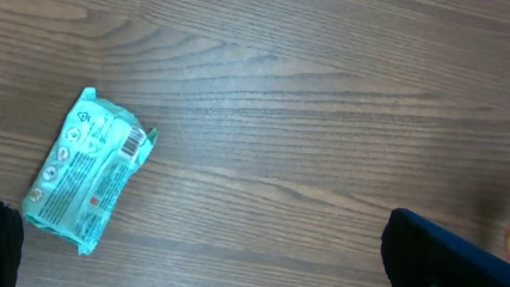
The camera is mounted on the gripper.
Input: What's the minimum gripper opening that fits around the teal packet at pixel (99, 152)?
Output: Approximately 7.0 cm.
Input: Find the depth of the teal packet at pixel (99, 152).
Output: The teal packet at pixel (99, 152) sits about 33.3 cm away.
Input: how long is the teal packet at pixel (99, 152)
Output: It measures roughly 11.6 cm.
